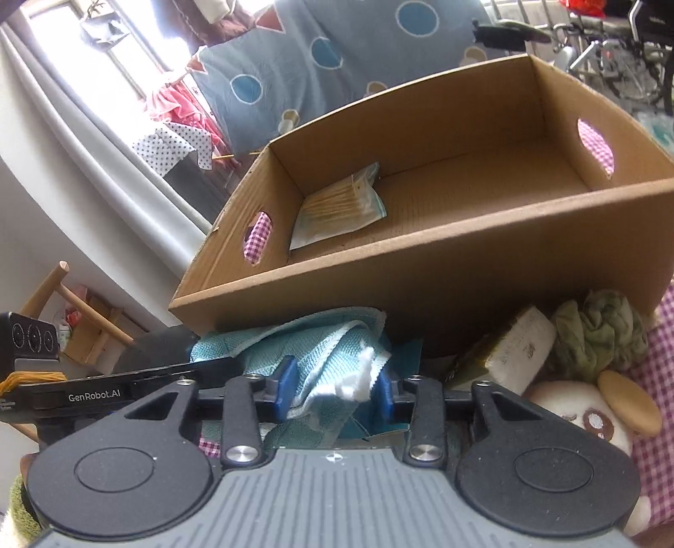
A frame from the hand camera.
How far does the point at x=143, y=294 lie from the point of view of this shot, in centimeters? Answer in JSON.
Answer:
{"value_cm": 107.5}
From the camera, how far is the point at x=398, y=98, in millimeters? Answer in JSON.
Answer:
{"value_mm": 318}
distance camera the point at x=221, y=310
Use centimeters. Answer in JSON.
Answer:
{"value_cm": 21.3}
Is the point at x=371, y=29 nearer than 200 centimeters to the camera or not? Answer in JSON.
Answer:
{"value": true}
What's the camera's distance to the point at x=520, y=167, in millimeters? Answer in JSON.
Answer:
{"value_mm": 290}
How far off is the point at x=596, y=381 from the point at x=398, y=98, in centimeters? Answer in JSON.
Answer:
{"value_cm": 34.4}
